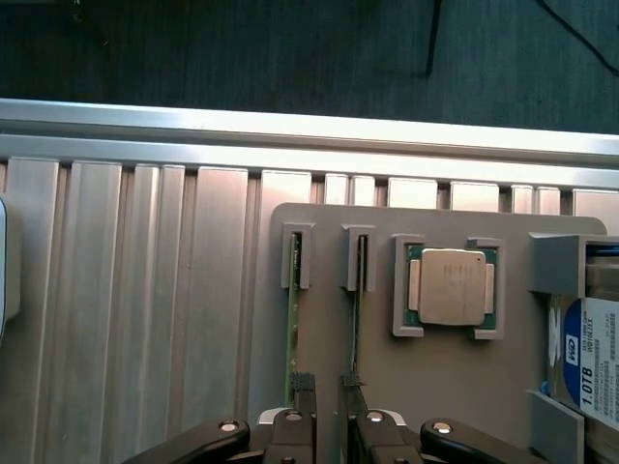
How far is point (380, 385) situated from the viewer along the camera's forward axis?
0.226 m

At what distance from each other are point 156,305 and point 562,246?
238 millimetres

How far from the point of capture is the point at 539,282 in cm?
22.5

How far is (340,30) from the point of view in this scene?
1099 mm

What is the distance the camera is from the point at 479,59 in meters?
1.111

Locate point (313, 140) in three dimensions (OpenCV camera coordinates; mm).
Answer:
(3, -61, 242)

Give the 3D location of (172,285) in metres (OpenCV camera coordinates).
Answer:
(-0.084, 0.030, 0.235)

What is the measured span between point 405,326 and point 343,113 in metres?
0.953

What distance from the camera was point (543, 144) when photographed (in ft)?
0.800

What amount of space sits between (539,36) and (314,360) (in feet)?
4.316

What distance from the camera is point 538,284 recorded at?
226 mm

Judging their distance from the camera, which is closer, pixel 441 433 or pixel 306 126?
pixel 441 433

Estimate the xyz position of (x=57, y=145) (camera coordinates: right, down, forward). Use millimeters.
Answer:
(-158, -57, 237)

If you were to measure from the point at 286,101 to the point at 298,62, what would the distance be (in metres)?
0.123

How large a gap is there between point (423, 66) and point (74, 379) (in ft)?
3.780

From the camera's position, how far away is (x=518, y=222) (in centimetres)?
23.4

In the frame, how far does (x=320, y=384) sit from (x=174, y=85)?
41.68 inches

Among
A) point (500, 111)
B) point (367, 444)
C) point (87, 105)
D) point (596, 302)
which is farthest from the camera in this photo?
point (500, 111)

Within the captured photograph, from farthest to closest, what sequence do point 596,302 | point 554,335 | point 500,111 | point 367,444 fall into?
point 500,111
point 554,335
point 596,302
point 367,444

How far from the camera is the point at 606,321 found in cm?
18.2

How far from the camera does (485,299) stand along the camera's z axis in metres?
0.217

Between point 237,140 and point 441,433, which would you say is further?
point 237,140
